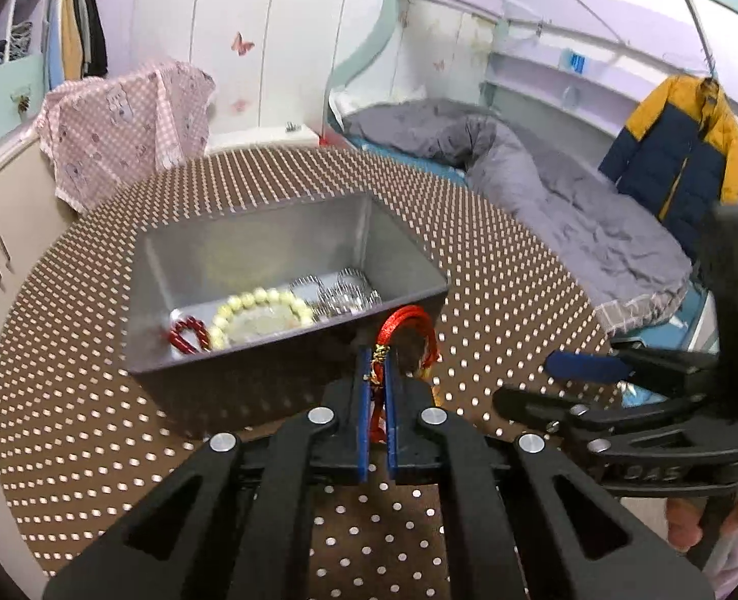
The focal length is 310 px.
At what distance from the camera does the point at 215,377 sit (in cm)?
10.5

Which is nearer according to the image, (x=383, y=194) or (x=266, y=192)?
(x=266, y=192)

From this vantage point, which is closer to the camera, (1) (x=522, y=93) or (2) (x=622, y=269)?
(2) (x=622, y=269)

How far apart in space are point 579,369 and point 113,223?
0.431 m

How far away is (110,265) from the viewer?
0.204 meters

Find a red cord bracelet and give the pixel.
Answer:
(409, 326)

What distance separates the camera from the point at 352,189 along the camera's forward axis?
13.15 inches

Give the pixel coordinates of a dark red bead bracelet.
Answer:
(187,336)

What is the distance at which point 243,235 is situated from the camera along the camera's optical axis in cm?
17.1

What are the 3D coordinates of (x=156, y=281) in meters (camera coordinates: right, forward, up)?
(-0.122, 0.150, 0.008)

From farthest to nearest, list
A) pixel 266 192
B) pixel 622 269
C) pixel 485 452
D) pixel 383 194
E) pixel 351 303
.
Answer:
pixel 622 269
pixel 383 194
pixel 266 192
pixel 351 303
pixel 485 452

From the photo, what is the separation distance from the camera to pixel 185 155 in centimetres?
88.3

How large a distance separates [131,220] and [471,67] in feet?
7.298

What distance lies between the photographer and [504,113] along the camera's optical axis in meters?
1.763

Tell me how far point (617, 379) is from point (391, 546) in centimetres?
15.9

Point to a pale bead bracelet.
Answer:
(253,312)

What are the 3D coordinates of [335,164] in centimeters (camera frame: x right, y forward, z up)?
(-4.3, 37.8, 17.3)

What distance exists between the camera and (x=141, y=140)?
692mm

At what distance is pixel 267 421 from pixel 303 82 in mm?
1768

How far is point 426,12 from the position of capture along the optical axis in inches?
49.15
